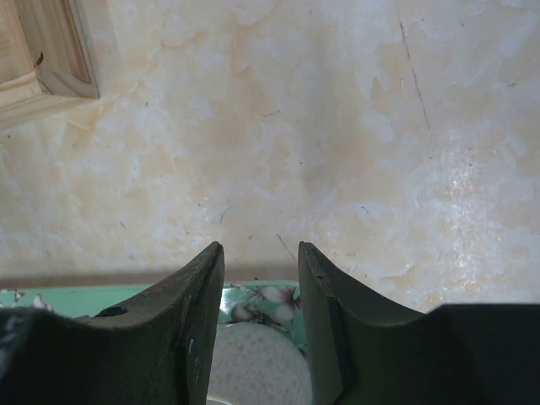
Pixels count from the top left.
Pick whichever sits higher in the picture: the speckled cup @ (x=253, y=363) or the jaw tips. The jaw tips are higher in the picture.
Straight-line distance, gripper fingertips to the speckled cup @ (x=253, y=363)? The fingertips are 4.0 inches from the speckled cup @ (x=253, y=363).
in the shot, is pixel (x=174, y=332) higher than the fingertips No.
